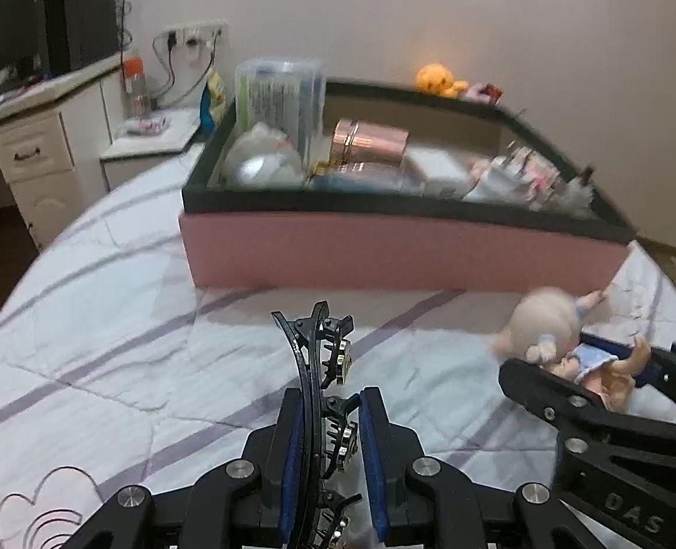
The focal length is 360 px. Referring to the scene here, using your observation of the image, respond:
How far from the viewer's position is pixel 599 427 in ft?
0.29

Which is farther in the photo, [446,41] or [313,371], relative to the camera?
[446,41]

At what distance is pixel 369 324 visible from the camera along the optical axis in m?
0.17

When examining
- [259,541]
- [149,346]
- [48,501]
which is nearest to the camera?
[259,541]

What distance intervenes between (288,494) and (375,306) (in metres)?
0.12

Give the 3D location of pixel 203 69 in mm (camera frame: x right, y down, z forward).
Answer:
(-471, -749, 1079)

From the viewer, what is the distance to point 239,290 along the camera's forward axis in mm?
178

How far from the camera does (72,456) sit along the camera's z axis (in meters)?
0.10

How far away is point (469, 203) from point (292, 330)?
0.329ft

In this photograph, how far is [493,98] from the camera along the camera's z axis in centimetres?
118.5

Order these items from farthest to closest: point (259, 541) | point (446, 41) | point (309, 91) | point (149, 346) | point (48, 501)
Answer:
point (446, 41) → point (309, 91) → point (149, 346) → point (48, 501) → point (259, 541)

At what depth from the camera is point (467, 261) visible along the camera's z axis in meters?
0.18

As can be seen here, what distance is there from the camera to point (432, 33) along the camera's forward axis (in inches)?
41.70

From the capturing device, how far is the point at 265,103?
0.736ft

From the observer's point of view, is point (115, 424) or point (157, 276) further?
point (157, 276)

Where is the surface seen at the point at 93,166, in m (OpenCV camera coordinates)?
(-0.728, -0.343, 0.869)

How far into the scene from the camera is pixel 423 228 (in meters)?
0.17

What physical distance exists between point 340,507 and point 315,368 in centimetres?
4.7

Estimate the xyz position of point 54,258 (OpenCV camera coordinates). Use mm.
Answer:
(-182, -15, 180)

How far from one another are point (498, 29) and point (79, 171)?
148.4cm

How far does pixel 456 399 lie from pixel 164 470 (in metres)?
0.12

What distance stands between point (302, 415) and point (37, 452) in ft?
0.39

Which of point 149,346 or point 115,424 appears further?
point 149,346
